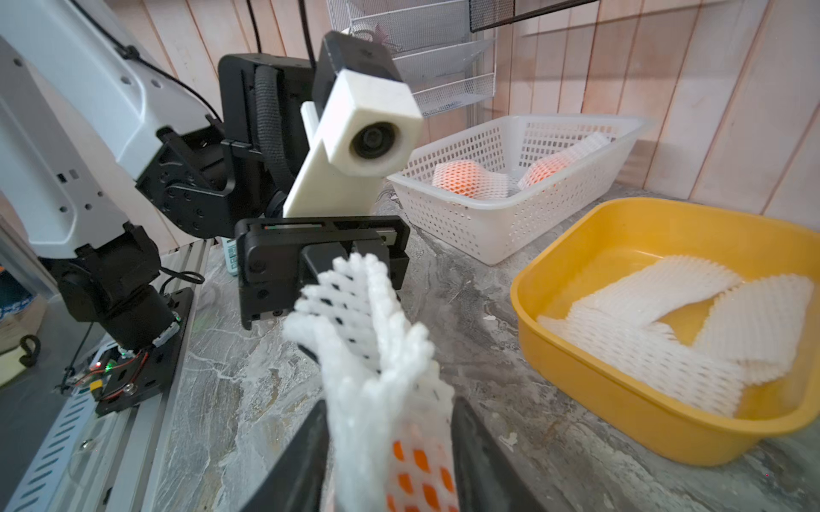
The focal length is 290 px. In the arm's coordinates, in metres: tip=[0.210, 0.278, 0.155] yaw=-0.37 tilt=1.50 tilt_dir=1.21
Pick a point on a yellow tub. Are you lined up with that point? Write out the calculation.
Yellow tub: at (639, 230)
Where the gripper would land if lowered straight down: below the picture
Offset right in the picture ~ 0.270 m
Offset up in the picture ~ 0.243 m
Picture right, in the arm's axes = (cos(yaw), sin(yaw)) = (cos(-0.37), sin(-0.37)) = (0.932, -0.362)
Picture up, in the arm's axes = (-sin(yaw), cos(yaw)) = (0.362, 0.932)
Move = offset right * picture right + offset up * picture up = 0.270 * (0.932, -0.362) + 0.243 * (0.362, 0.932) = (0.340, 0.129) m
New position = tip + move = (0.210, 0.278) + (0.340, 0.129) = (0.550, 0.407) m
Length of the move = sqrt(0.340**2 + 0.129**2) = 0.364 m
Lined up (within 0.02 m)? 0.364 >= 0.02, so no
